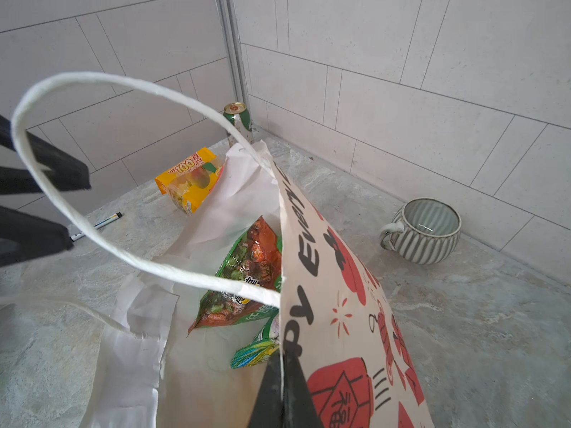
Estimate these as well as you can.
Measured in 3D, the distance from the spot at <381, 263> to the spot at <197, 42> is 656 millimetres.
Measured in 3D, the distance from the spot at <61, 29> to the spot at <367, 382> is 701 millimetres.
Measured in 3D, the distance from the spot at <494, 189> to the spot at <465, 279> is 150 millimetres.
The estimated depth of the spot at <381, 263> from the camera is 426 millimetres.
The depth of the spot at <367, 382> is 120 millimetres.
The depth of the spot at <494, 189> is 413 millimetres.
